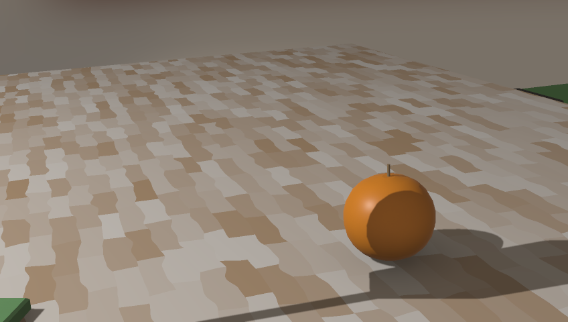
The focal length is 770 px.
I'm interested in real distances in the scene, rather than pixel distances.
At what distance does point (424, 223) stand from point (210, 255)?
187 mm

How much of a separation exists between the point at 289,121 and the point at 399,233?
0.571m

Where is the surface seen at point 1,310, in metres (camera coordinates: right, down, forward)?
(-0.205, 0.108, 0.559)

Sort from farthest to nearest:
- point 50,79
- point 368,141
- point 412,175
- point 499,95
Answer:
point 50,79
point 499,95
point 368,141
point 412,175

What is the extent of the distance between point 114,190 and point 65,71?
96.3cm

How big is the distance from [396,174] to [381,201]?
3.9 cm

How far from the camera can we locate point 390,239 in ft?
1.993

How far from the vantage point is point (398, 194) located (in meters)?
0.611

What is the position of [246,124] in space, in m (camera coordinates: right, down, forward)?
(-0.056, -0.054, 1.151)

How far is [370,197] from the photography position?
615 mm

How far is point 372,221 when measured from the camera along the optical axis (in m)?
0.609

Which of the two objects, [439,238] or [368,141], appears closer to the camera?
[439,238]

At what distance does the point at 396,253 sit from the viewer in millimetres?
617

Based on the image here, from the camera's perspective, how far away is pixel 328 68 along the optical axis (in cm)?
161.1

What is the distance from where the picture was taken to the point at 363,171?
35.09 inches

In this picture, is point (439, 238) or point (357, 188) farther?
point (439, 238)

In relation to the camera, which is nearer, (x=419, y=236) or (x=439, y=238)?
(x=419, y=236)

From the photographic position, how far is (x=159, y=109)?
50.68 inches

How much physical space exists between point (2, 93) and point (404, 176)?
1.099 m

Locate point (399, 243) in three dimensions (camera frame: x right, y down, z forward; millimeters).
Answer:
(91, 65, 610)

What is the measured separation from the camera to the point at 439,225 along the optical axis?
0.715 m

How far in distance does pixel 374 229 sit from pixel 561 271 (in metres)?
0.150

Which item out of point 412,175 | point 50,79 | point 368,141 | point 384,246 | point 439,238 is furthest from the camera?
point 50,79
